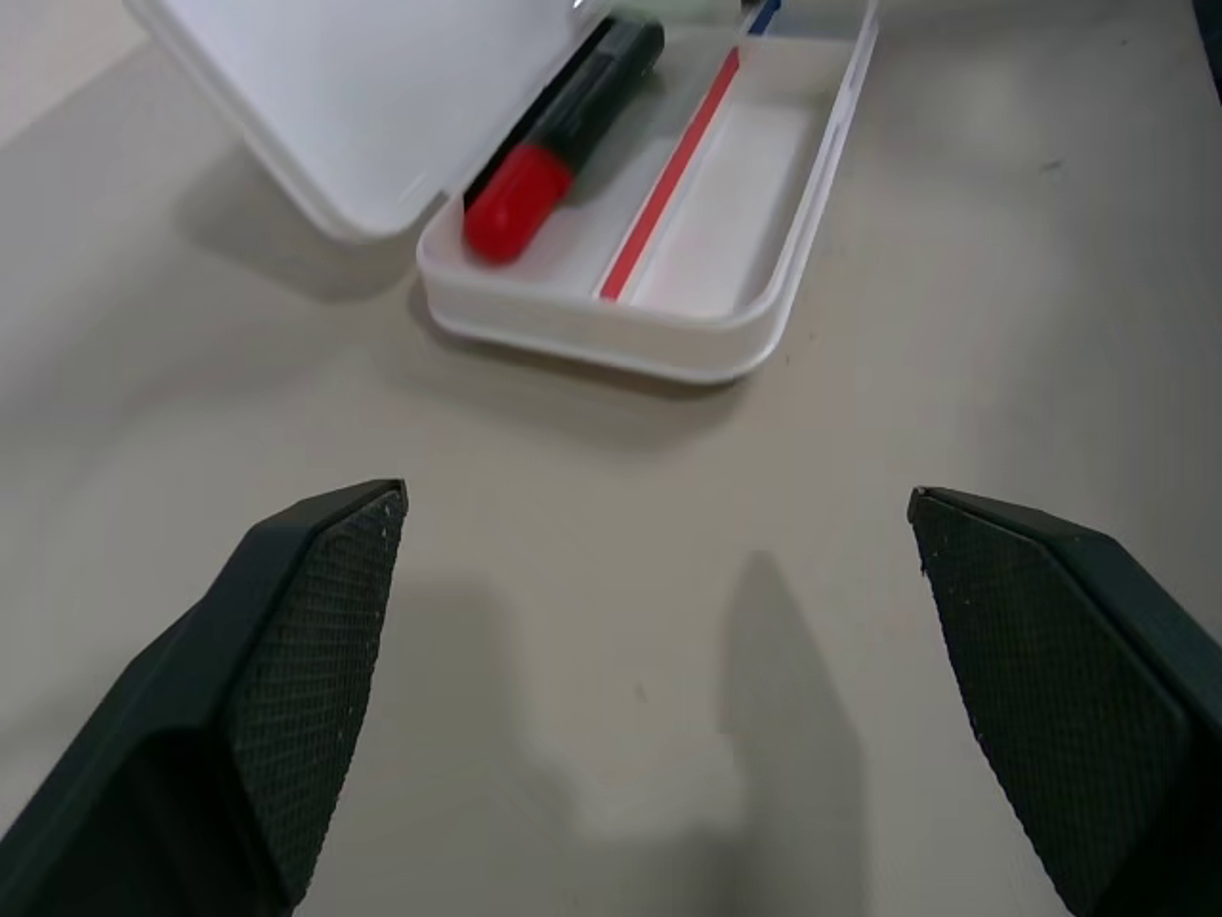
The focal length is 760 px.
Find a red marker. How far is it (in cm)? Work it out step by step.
Position in the image: (541, 167)
Edge pixels: (539, 117), (588, 154)
Span in the image = sqrt((588 - 539)^2 + (154 - 117)^2) = 61 px
True span ≈ 1.5 cm
Depth = focal length * true span / span in the image = 760 * 1.5 / 61 = 18.7 cm
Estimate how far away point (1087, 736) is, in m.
0.07
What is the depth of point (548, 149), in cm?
19.1
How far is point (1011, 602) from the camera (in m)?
0.08
